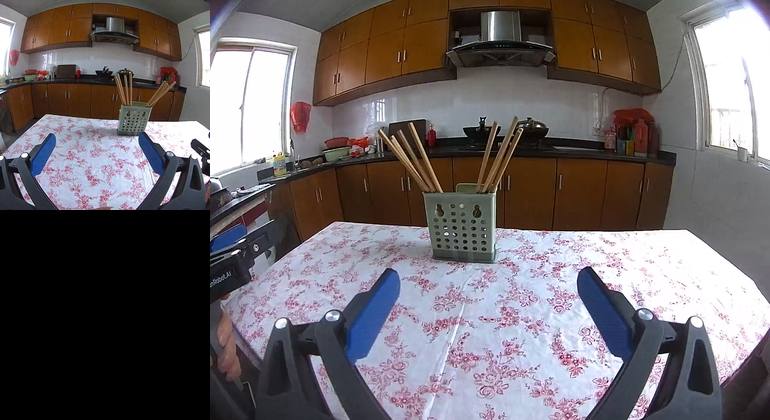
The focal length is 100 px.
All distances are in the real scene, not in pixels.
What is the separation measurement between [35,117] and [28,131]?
163.3cm

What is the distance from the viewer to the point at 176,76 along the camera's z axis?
66.27 inches

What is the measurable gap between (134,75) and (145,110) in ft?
5.97

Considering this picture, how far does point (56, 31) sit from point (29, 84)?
1.12m

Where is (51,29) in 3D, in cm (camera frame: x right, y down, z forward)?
(-100.4, -147.8, 130.4)

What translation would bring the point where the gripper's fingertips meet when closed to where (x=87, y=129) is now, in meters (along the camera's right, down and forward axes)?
(-0.069, 0.078, 0.314)

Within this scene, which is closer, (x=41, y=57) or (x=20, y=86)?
(x=20, y=86)

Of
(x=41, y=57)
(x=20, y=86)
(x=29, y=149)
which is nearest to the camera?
(x=29, y=149)

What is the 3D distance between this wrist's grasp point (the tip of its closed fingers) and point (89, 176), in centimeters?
17.8

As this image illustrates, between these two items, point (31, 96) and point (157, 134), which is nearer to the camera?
point (157, 134)

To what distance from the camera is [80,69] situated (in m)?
1.93

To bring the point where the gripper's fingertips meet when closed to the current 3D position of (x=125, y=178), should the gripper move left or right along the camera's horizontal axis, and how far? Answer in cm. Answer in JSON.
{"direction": "right", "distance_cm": 6.9}

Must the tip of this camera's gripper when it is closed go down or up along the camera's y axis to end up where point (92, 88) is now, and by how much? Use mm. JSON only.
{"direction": "up", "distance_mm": 295}

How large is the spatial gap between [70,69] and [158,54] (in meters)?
1.90

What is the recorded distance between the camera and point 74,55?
184.4 cm

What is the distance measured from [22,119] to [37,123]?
4.303ft

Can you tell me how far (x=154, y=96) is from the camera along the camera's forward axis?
0.35m

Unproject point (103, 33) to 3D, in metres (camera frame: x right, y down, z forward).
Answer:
(-0.004, -1.194, 1.354)

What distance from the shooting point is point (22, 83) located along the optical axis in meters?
1.18

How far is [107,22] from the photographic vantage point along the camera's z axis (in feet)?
4.60

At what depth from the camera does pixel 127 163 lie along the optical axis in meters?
0.27

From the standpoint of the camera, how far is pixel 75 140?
1.171ft

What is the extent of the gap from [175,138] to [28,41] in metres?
2.66

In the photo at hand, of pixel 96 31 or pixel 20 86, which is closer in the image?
pixel 20 86

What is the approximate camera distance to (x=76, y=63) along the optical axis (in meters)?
1.90

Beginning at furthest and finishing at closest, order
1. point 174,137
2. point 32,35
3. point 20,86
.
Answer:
point 32,35 → point 20,86 → point 174,137

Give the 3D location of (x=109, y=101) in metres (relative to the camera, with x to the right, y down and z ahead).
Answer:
(0.075, -0.055, 1.575)
